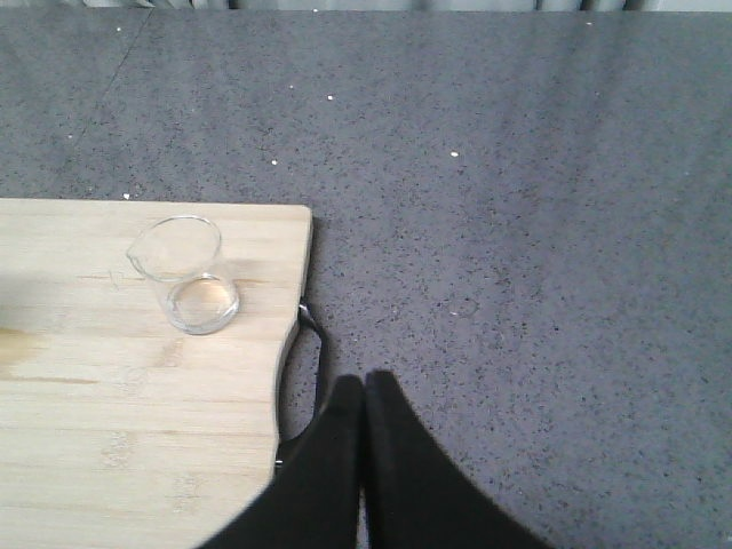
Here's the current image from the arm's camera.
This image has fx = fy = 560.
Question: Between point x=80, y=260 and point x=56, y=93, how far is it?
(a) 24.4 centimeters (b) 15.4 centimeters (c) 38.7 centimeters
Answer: (a)

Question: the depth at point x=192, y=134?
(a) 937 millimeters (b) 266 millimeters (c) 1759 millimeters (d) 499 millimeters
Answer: (d)

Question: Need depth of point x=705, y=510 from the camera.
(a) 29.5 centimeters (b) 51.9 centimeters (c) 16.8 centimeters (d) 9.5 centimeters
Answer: (a)

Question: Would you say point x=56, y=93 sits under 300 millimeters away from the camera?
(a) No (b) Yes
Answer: (a)

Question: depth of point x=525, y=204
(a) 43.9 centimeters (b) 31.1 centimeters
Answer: (a)

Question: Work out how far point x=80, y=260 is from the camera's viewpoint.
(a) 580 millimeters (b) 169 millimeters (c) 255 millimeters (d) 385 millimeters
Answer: (d)

